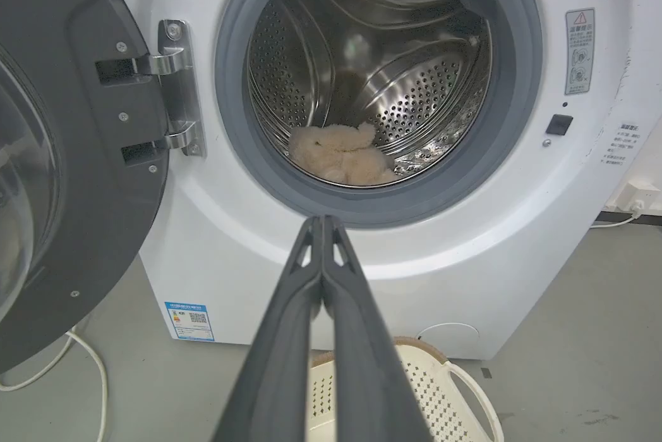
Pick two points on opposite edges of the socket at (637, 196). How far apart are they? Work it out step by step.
True size ~ 10.4 cm
Edge pixels: (628, 211), (646, 183)
Size in the image = sqrt((646 - 628)**2 + (211 - 183)**2) = 33 px
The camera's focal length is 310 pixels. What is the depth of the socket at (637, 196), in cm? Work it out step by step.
Depth = focal length * true size / size in the image = 310 * 10.4 / 33 = 97.7 cm
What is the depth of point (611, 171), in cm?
33.9
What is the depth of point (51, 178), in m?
0.253
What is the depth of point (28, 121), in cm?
22.6
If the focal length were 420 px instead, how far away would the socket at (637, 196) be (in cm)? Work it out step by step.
Depth = focal length * true size / size in the image = 420 * 10.4 / 33 = 132.4 cm
